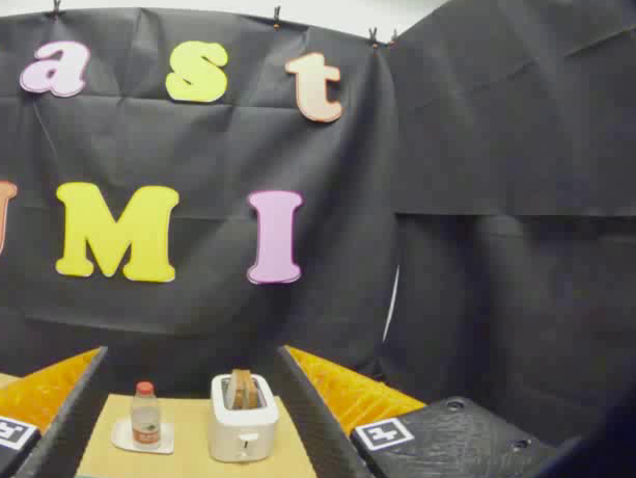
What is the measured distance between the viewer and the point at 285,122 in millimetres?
1008

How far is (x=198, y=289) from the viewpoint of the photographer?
92.0 centimetres

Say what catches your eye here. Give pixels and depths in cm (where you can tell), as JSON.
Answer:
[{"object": "worktop", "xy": [191, 469]}, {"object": "bottle", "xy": [145, 415], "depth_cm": 50.1}]

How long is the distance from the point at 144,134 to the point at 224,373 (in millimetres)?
892

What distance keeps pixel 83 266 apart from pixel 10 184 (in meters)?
0.378

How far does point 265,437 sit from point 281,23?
4.683ft

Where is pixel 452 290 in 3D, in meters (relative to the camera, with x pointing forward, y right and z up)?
(0.903, 0.405, -0.173)

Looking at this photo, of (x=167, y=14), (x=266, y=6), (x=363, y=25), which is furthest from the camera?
(x=363, y=25)

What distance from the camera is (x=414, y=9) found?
1.262 meters

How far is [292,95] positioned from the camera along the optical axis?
3.350 feet

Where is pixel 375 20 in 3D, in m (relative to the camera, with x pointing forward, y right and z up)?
(1.164, 0.359, 1.051)

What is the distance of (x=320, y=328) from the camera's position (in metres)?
1.069

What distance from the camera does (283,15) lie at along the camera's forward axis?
1005mm

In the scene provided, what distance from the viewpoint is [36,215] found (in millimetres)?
707

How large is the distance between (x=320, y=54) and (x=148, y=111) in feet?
2.190

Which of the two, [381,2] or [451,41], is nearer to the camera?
[451,41]

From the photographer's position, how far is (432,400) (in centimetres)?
86.3

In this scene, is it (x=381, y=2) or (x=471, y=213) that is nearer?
(x=471, y=213)
